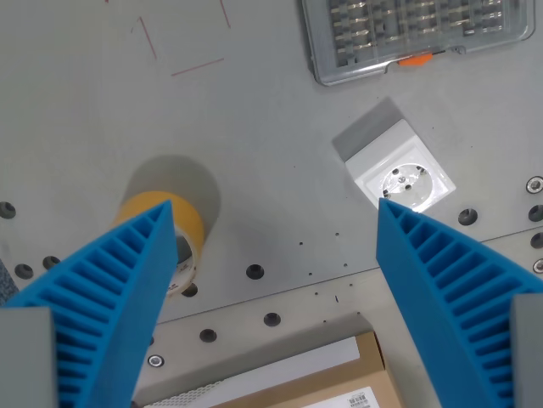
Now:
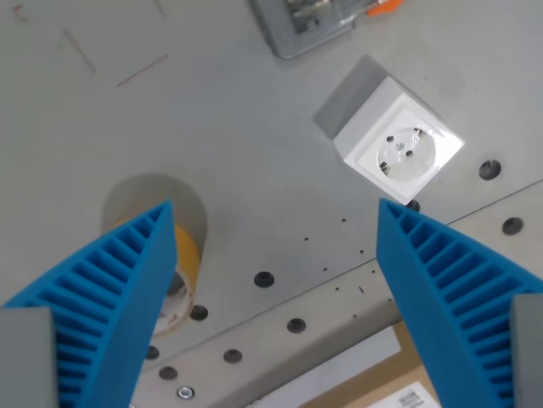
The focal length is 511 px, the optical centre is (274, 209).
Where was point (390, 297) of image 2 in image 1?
[360, 310]
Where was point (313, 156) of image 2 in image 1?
[324, 172]
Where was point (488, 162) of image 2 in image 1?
[467, 210]
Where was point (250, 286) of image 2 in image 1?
[242, 276]
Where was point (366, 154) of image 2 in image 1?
[374, 179]
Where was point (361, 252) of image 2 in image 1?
[345, 265]
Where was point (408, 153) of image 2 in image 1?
[407, 187]
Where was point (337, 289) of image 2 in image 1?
[316, 294]
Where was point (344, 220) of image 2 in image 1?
[337, 234]
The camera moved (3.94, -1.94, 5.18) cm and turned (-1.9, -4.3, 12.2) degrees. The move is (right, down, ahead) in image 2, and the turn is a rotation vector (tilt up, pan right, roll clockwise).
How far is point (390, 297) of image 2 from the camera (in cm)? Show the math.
Same point in image 1: (360, 310)
Lens distortion: small
Corrected for the turn = (360, 310) rotated by (1.9, 4.3, -12.2) degrees = (417, 269)
Disparity in y = 269 - 297 = -28 px
Pixels from centre = 269 - 209 = 60 px
Depth = (focal length · move down - pixels from centre · move ahead) / disparity = (511 · (-1.94) - 60 · 5.18) / (-28) = (-991.34 - 310.8) / (-28) = -1302.14 / (-28) = 46.5 cm
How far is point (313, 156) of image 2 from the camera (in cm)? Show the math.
Same point in image 1: (324, 172)
Lens distortion: small
Corrected for the turn = (324, 172) rotated by (1.9, 4.3, -12.2) degrees = (352, 141)
Disparity in x = 352 - 313 = 39 px
Pixels from centre = 352 - 274 = 78 px
Depth = (focal length · move right - pixels from centre · move ahead) / disparity = (511 · 3.94 - 78 · 5.18) / 39 = (2013.34 - 404.04) / 39 = 1609.3 / 39 = 41.3 cm
